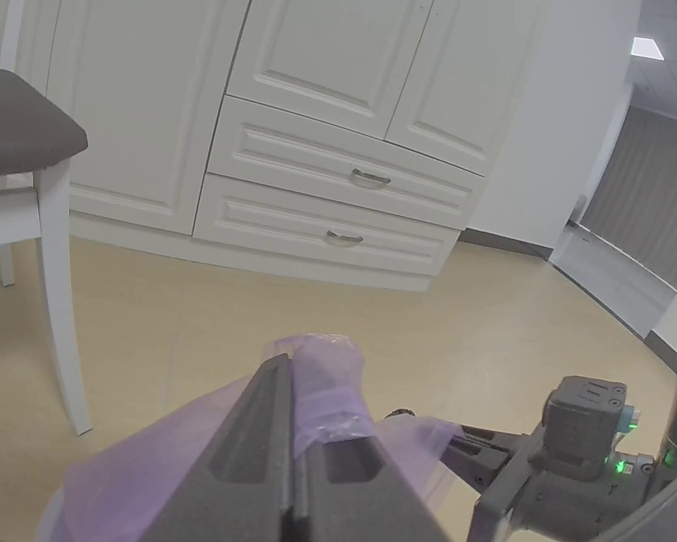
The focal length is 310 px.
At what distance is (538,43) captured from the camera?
69.2 cm

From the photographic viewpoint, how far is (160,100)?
51.7 centimetres

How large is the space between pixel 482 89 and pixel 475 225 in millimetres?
1176

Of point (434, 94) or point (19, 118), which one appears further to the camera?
point (434, 94)

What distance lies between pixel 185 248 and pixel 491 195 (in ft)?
5.39

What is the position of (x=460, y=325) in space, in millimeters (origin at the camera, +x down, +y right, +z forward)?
(186, 401, 1034)

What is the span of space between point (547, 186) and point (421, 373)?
68.90 inches

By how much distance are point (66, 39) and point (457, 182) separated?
3.456ft

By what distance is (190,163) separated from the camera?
62.1 centimetres

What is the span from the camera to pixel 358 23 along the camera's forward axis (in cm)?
54.5

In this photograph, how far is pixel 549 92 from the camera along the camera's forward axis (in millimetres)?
1432

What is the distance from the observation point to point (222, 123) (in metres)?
0.59

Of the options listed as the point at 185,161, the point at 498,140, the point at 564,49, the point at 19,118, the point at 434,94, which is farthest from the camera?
the point at 564,49

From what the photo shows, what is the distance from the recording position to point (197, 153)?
24.13 inches

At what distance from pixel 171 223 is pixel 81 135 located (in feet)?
1.86

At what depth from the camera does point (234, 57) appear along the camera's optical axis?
20.27 inches

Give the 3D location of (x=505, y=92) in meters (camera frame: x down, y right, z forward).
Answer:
(-0.478, 0.495, 0.753)

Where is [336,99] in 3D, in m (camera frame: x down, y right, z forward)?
(-0.382, 0.005, 0.637)

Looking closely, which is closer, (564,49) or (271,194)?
(271,194)

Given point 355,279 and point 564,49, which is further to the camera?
point 564,49

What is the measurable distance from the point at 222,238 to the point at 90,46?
21.52 inches

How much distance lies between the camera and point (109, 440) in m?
0.37

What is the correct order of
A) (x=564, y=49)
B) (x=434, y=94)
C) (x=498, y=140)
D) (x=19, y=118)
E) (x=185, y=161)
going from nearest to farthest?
(x=19, y=118), (x=185, y=161), (x=434, y=94), (x=498, y=140), (x=564, y=49)
